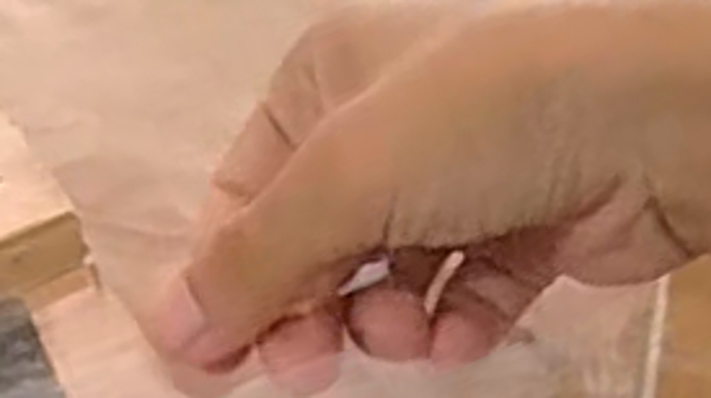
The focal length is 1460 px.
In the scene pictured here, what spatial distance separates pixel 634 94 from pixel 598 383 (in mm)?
109

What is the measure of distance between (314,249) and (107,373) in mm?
63

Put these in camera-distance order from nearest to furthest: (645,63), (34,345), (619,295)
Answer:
(645,63)
(34,345)
(619,295)

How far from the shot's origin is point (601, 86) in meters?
0.27

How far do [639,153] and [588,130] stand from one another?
0.034 feet

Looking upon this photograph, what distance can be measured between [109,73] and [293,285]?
18.3 centimetres

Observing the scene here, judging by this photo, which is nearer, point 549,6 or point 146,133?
point 549,6

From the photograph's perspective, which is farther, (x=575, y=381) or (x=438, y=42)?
(x=575, y=381)

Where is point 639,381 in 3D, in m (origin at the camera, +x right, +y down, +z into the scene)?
(0.069, 0.044, 0.353)

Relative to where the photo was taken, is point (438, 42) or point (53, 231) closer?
point (438, 42)

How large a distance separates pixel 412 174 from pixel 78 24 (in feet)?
0.73

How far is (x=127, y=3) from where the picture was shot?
474mm

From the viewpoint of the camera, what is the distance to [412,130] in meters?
0.27

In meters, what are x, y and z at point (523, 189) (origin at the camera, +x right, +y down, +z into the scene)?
(0.032, -0.002, 0.276)

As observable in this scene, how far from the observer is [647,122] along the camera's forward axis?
26.6 cm

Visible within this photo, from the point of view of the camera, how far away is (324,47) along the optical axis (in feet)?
1.02

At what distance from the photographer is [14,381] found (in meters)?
0.31

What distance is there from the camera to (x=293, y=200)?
0.28m

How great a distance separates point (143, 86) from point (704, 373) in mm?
192

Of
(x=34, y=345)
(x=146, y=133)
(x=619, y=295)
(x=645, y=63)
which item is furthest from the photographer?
(x=146, y=133)

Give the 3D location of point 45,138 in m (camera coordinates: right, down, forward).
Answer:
(-0.091, -0.018, 0.428)

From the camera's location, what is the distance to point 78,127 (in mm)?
433

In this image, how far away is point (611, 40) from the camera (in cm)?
26.5
